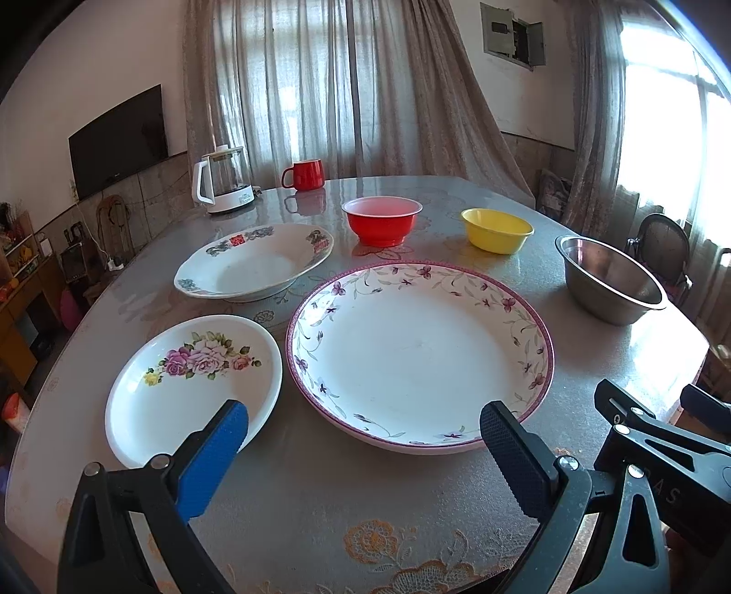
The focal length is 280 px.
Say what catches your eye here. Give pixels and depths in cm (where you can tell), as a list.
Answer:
- red mug [304, 175]: 68.7 cm
- small rose plate [192, 384]: 18.7 cm
- glass kettle [224, 181]
- steel bowl [610, 279]
- red bowl [382, 220]: 33.4 cm
- yellow bowl [497, 230]

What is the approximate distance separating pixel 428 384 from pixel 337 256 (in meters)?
0.230

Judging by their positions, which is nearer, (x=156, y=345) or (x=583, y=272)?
(x=156, y=345)

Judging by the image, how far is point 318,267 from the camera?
1.109 ft

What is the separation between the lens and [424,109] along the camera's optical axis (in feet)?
4.652

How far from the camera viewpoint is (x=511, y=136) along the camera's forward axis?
6.084ft

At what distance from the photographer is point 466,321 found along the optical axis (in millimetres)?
239

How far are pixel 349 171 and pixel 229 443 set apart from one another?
1.962 metres

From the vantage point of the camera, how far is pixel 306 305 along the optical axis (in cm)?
22.8

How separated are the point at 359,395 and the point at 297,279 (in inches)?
7.13

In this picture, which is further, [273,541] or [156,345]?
[156,345]

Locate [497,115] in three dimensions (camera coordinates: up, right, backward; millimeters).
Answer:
(1746, 1162, -1724)

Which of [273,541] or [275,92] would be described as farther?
[275,92]

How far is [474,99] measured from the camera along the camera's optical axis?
1.371 metres

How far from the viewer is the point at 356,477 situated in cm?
14.1

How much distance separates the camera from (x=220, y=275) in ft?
1.044

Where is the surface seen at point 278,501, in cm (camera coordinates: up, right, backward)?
(-10.2, -4.7, -12.8)

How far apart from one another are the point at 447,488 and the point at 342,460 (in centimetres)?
6.4
